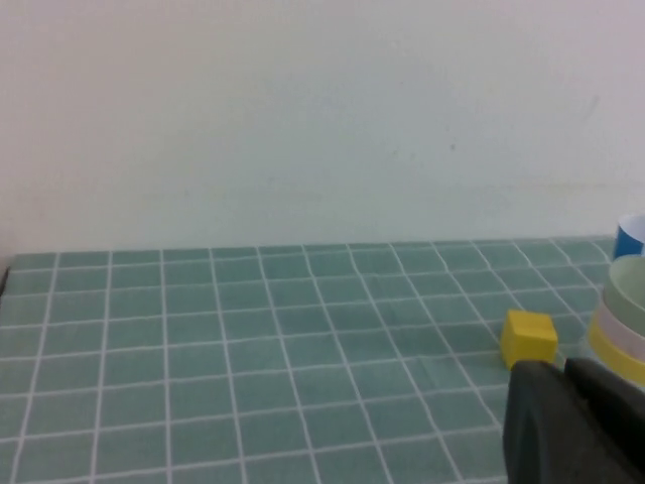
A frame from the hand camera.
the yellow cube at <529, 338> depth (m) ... 0.510
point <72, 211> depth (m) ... 0.598
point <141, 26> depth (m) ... 0.523
